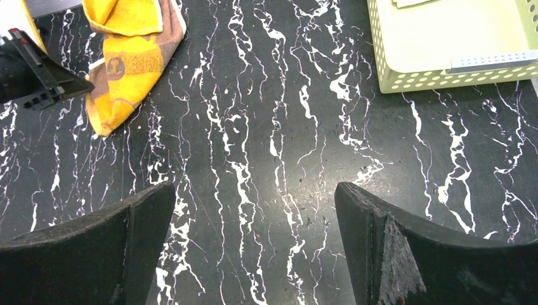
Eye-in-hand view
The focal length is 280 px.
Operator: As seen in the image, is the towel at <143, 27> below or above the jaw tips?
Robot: Above.
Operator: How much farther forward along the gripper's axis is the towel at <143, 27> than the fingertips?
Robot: Approx. 0.389 meters.
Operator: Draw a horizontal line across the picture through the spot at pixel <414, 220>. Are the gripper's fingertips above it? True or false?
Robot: True.
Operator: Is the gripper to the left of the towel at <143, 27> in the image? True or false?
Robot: False.
